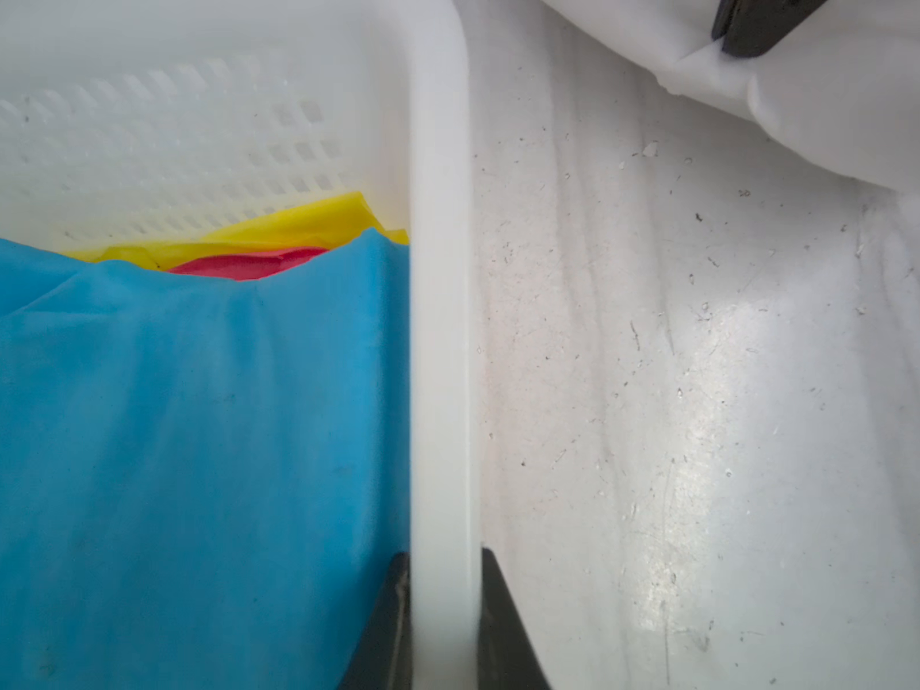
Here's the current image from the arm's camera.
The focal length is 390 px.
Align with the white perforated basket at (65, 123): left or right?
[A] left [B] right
A
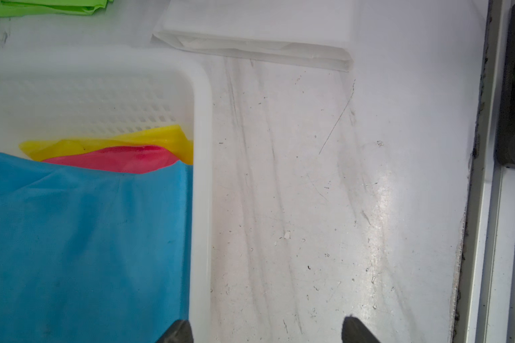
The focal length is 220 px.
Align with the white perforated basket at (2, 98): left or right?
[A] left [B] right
A
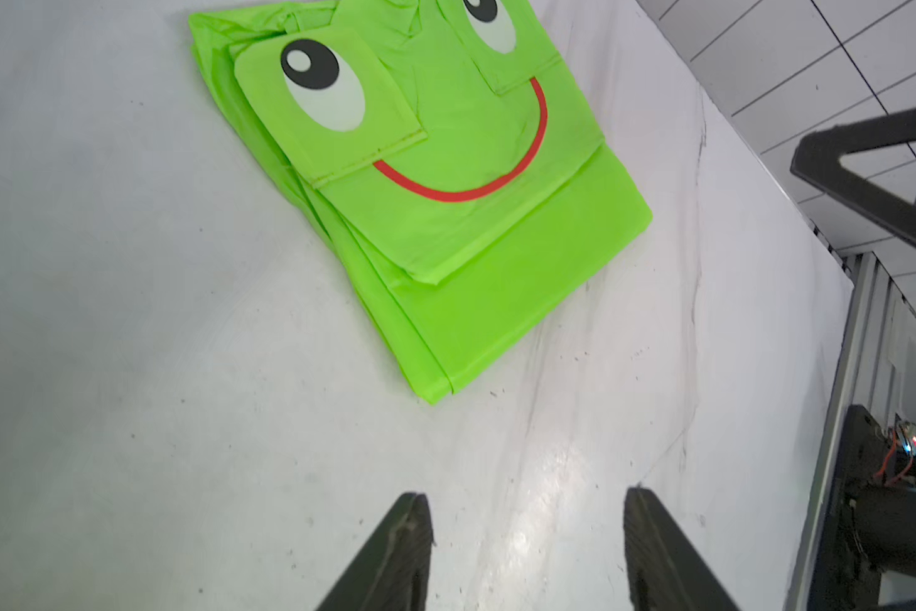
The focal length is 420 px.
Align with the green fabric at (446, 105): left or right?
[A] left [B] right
A
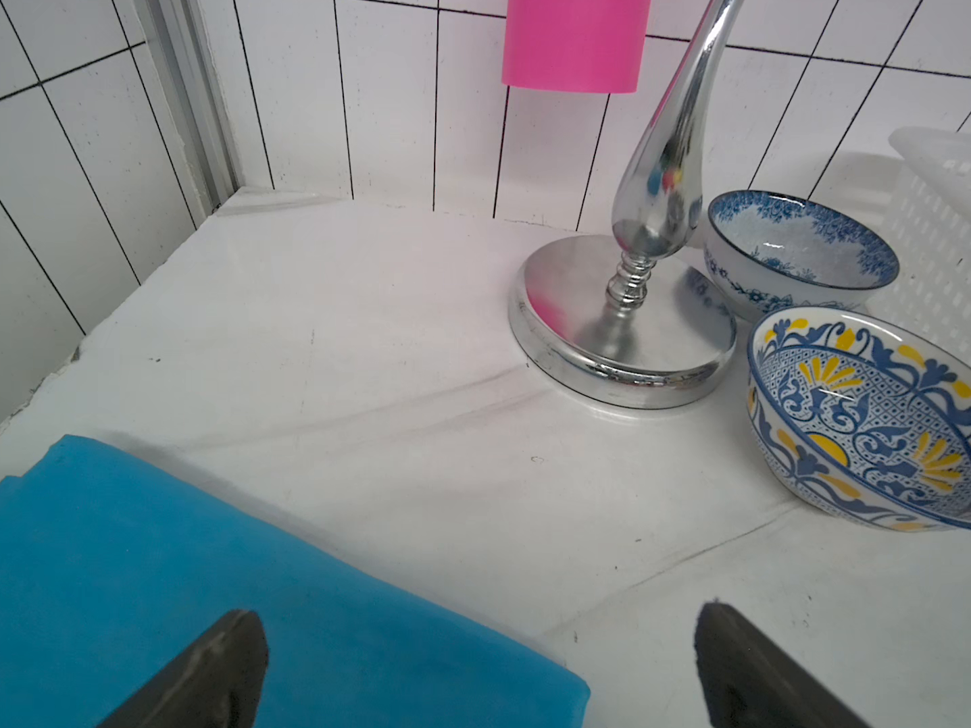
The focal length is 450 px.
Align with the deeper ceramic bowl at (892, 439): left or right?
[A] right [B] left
A
